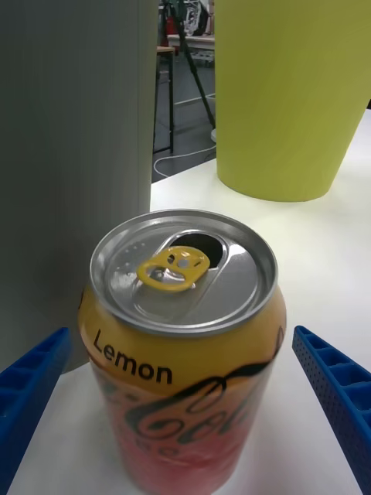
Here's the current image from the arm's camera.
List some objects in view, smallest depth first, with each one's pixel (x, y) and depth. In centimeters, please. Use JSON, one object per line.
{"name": "yellow red soda can", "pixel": [182, 313], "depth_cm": 7.5}
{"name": "yellow-green bucket", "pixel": [294, 76], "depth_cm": 27.8}

